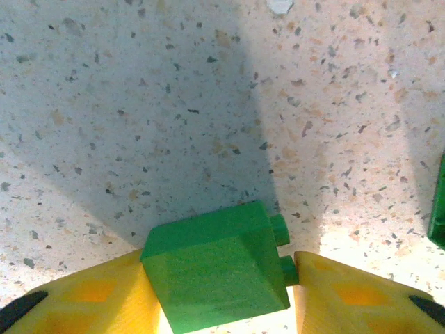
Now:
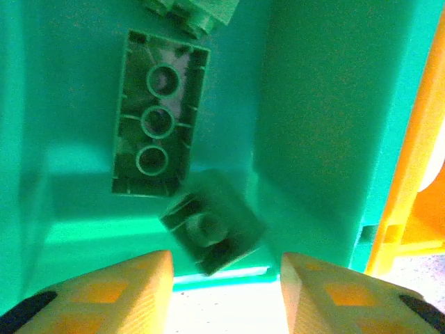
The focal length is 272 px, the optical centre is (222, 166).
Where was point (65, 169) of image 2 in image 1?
out of view
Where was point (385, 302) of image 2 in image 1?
on the gripper
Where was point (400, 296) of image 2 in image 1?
on the gripper
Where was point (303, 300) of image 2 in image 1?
on the gripper
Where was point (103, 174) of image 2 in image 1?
out of view
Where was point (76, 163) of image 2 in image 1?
out of view
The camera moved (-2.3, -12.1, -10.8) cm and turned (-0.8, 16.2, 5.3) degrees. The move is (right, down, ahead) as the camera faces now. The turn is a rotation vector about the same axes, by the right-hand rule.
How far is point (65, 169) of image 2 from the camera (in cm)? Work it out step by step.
Same point in image 1: out of view, so can't triangulate
Estimated depth: about 11.9 cm
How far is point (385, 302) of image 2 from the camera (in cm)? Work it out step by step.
Same point in image 1: it moves with the camera, so can't triangulate
Estimated depth: about 5.9 cm
